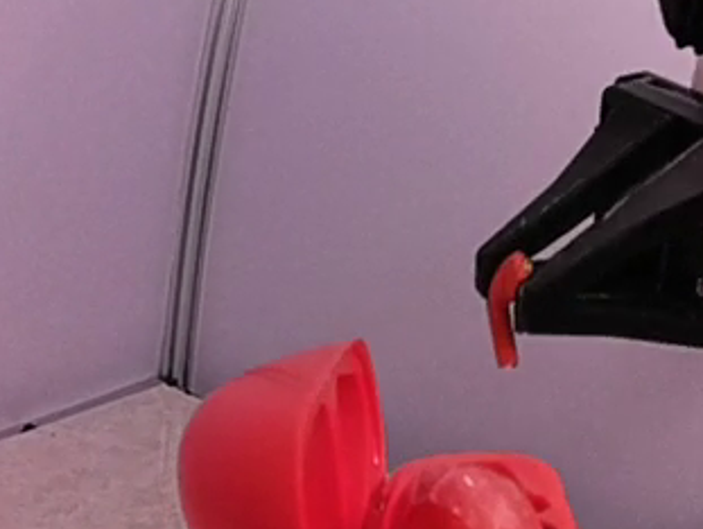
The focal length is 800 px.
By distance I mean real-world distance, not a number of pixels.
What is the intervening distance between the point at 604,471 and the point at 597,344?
13.9 centimetres

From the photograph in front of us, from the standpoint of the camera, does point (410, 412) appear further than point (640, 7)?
Yes

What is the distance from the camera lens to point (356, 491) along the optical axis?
7.8cm

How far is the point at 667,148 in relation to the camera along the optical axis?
0.228m

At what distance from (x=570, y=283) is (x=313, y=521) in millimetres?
152

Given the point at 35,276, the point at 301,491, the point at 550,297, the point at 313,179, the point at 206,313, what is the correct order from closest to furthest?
1. the point at 301,491
2. the point at 550,297
3. the point at 35,276
4. the point at 313,179
5. the point at 206,313

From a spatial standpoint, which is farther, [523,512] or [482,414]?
[482,414]

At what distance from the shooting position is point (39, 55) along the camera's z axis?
715mm

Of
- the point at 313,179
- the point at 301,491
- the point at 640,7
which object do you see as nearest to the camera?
the point at 301,491

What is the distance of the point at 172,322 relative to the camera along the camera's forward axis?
39.56 inches

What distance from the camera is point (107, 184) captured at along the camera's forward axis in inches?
33.30

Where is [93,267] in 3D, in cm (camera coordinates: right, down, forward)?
(-28.6, 0.6, 85.9)

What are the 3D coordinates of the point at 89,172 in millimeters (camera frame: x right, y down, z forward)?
(-281, -94, 820)

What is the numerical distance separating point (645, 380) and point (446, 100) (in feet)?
1.168

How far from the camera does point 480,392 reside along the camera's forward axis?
2.773 ft

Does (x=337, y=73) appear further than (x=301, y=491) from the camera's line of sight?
Yes

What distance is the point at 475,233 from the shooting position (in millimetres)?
826

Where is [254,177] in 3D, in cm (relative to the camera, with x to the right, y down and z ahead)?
(-11.6, -10.2, 94.4)

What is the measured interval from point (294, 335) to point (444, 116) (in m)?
0.313

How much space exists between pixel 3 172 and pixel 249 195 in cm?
31.7

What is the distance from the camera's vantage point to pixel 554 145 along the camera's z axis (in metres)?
0.775

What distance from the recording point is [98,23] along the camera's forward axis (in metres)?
0.771

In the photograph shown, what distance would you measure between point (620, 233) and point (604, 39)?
1.972ft
